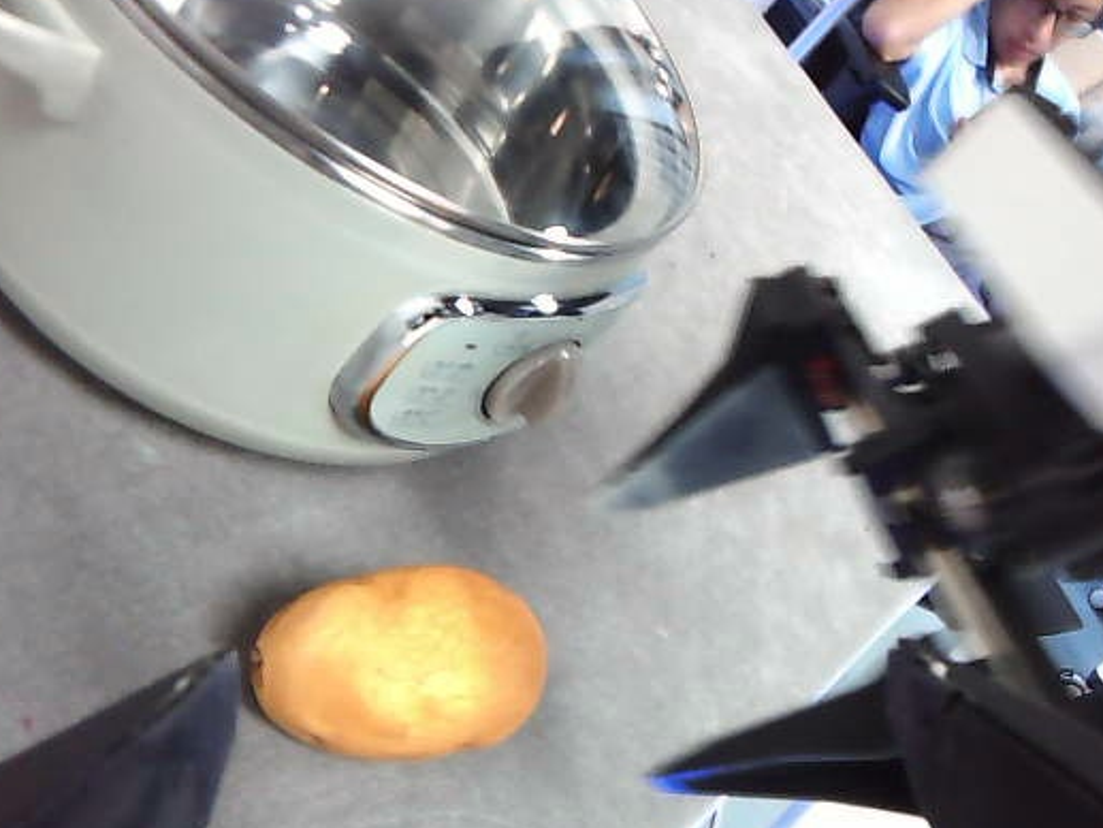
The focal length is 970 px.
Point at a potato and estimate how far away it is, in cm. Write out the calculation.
Position in the image: (402, 660)
Edges: (390, 569), (402, 759)
Apparent span = sqrt((402 - 390)**2 + (759 - 569)**2) = 190 px
True span ~ 5.8 cm
Depth = focal length * true span / apparent span = 970 * 5.8 / 190 = 29.6 cm
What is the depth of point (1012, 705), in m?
0.11
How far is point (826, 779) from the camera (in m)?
0.22
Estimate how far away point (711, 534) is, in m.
0.49
